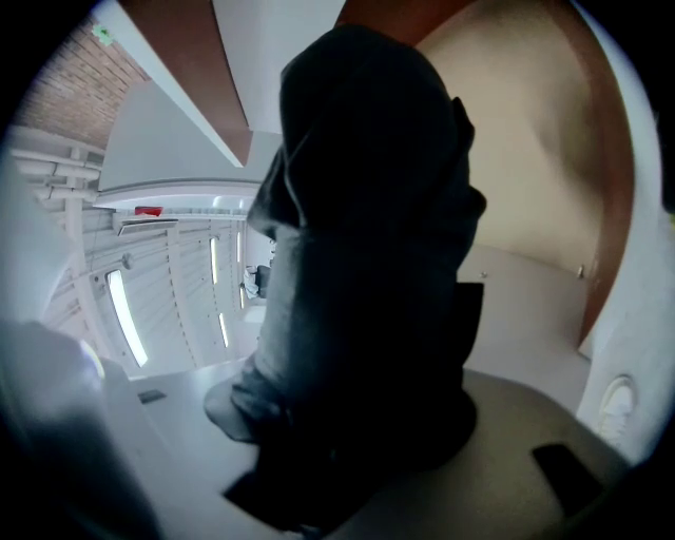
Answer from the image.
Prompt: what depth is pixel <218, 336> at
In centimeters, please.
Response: roughly 391.8 cm

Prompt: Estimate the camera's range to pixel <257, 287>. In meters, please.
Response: roughly 1.979 m

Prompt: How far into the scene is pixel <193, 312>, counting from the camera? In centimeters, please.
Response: roughly 285.4 cm

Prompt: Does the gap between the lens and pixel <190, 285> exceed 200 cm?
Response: yes

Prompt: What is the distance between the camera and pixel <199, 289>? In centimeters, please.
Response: roughly 315.9 cm

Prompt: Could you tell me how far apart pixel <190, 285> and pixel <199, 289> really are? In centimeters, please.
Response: roughly 43.1 cm

